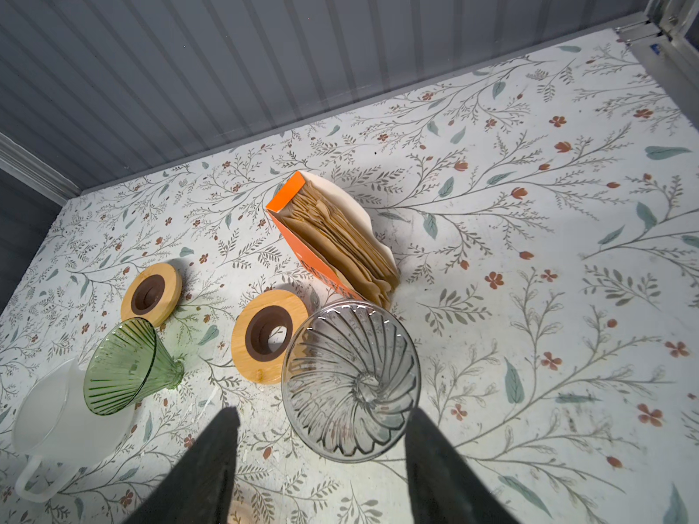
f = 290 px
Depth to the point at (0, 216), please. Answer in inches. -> The depth is 22.8 in.
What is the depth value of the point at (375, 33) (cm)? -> Maybe 44.7 cm.
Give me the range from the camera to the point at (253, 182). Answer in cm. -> Depth: 49.3 cm.
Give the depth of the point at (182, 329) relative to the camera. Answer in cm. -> About 39.6 cm.
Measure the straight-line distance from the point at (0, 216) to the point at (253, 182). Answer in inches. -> That's roughly 24.3 in.
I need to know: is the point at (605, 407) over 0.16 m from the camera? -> yes
